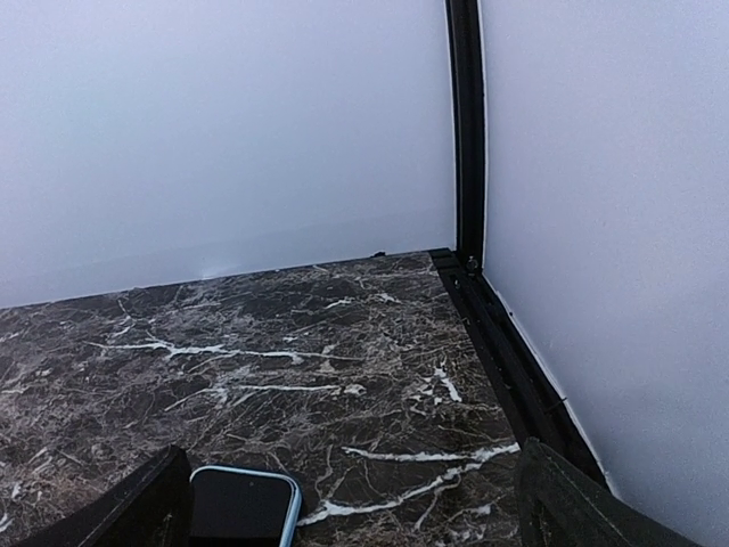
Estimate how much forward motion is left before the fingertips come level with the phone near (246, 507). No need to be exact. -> That'd be 6 centimeters.
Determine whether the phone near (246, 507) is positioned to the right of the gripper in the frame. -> no
